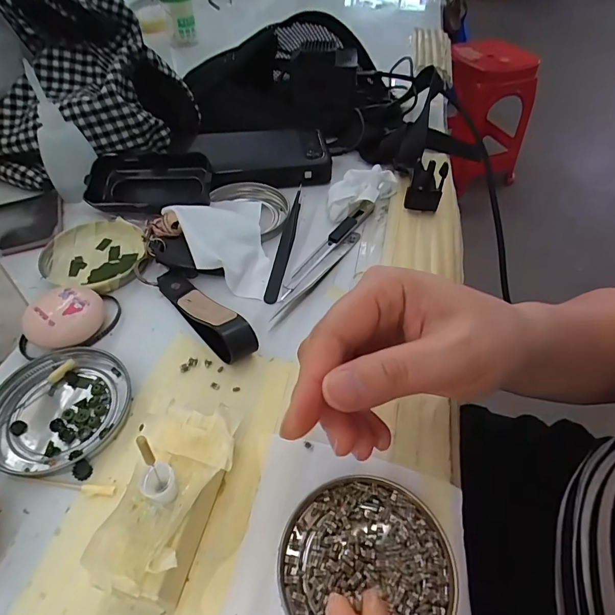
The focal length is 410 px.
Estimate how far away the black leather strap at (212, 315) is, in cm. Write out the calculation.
Edge pixels: (170, 269), (248, 355)
Real size across the line of sight: about 8.0 cm
Size in pixels = sqrt((248 - 170)^2 + (355 - 269)^2) = 116 px
Depth = focal length * real size / size in pixels = 410 * 8.0 / 116 = 28.3 cm
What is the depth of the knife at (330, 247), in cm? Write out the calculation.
Edge pixels: (373, 202), (280, 295)
Real size across the line of sight: about 10.9 cm
Size in pixels = sqrt((373 - 280)^2 + (295 - 202)^2) = 132 px
Depth = focal length * real size / size in pixels = 410 * 10.9 / 132 = 33.9 cm
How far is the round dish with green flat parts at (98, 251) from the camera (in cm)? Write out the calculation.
Edge pixels: (39, 255), (144, 255)
Real size across the line of sight: about 8.4 cm
Size in pixels = 144 - 39 = 105 px
Depth = focal length * real size / size in pixels = 410 * 8.4 / 105 = 32.8 cm
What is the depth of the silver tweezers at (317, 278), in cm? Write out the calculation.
Edge pixels: (358, 232), (269, 323)
Real size across the line of sight: about 10.0 cm
Size in pixels = sqrt((358 - 269)^2 + (323 - 232)^2) = 127 px
Depth = focal length * real size / size in pixels = 410 * 10.0 / 127 = 32.3 cm
